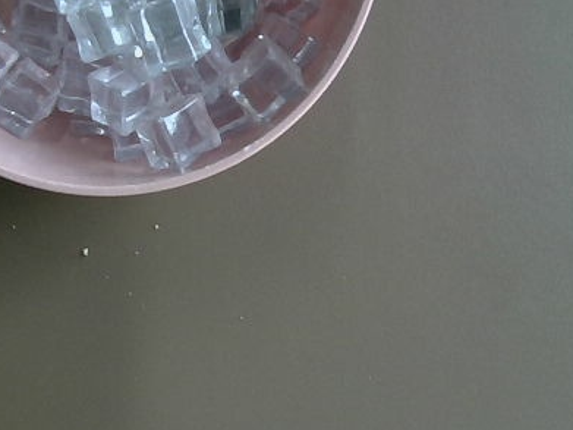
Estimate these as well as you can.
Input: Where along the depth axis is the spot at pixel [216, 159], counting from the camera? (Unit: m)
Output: About 0.244 m from the camera.
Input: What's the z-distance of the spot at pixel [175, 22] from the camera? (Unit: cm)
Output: 24.4 cm or so.
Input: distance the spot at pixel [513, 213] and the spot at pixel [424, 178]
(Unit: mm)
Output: Roughly 48 mm in a straight line.
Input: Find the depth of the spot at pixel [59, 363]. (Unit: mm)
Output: Estimated at 337 mm.
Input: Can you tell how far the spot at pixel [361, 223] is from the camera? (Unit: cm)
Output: Roughly 34.3 cm from the viewpoint.
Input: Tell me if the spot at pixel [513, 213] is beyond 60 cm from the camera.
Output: no
